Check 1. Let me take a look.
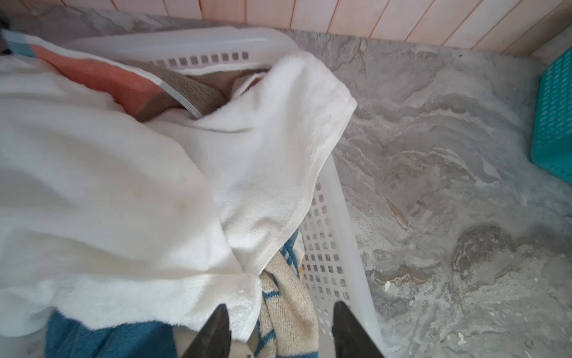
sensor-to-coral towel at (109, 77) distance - 193 millimetres.
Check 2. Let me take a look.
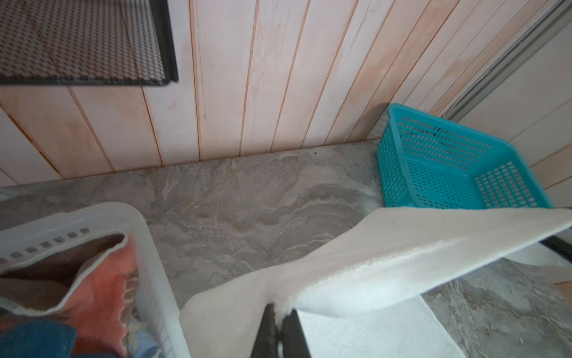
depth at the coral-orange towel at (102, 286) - 224 millimetres.
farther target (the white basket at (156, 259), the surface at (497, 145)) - The surface at (497, 145).
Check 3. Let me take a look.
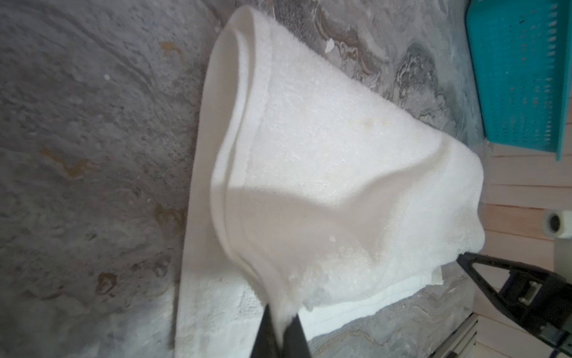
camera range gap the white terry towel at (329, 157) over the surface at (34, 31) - 68 millimetres.
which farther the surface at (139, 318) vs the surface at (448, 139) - The surface at (448, 139).
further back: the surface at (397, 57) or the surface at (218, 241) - The surface at (397, 57).
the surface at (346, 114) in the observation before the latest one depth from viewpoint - 490 millimetres.
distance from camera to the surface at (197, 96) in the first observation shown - 219 millimetres.
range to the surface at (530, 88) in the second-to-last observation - 539 millimetres.
